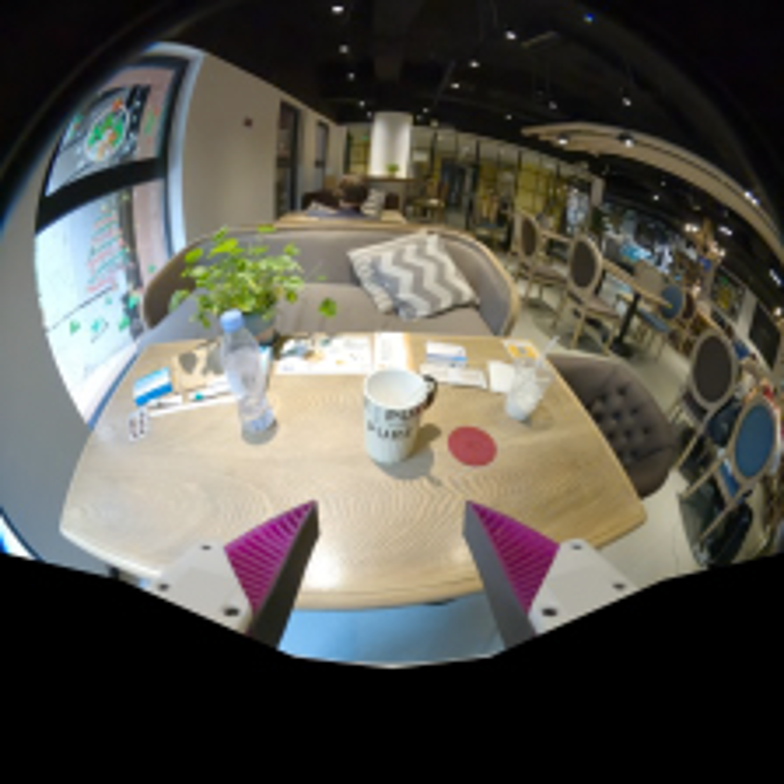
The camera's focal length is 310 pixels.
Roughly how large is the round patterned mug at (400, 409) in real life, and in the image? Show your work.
Actual size ~ 13.4 cm
Endpoints: (400, 372), (400, 460)
Size in the image = 460 - 372 = 88 px
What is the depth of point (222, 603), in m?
0.059
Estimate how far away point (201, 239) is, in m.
1.308
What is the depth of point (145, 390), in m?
0.505
